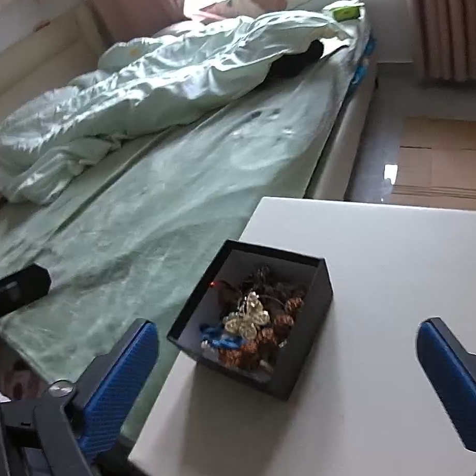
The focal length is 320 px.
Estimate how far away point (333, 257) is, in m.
0.337
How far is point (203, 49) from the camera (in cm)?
106.4
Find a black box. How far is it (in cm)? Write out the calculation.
Location: (236, 259)
Endpoints: (198, 282), (315, 336)
Size in pixels = √((315 − 198)² + (336 − 282)²) = 129 px
True size ≈ 11.7 cm
Distance from the camera = focal length × true size ÷ size in pixels = 320 × 11.7 ÷ 129 = 29.0 cm
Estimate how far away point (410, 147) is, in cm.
114.4
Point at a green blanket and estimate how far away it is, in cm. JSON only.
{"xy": [130, 236], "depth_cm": 46.0}
